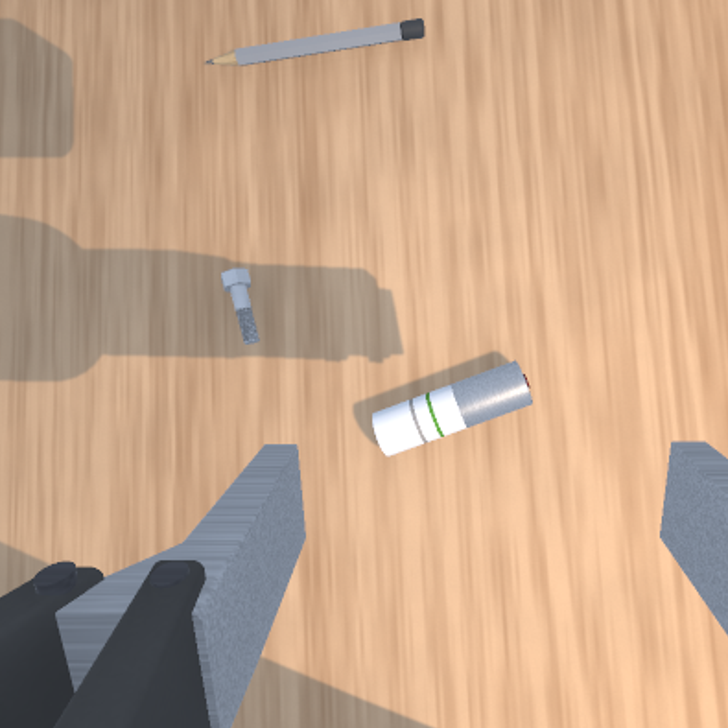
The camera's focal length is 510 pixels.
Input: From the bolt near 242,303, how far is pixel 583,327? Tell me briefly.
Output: ~16.4 cm
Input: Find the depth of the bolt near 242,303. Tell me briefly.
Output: Around 25.8 cm.
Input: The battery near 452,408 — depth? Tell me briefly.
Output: 21.9 cm, roughly.
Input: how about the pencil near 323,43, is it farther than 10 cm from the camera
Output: yes
